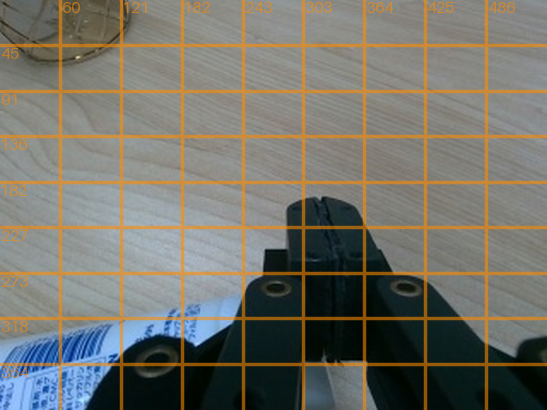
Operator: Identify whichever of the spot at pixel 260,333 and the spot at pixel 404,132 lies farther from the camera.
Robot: spot at pixel 404,132
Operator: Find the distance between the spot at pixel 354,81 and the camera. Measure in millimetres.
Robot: 191
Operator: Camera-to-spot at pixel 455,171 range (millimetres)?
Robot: 160
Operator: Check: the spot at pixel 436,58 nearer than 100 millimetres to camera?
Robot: no
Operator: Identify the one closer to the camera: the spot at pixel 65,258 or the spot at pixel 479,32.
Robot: spot at pixel 65,258
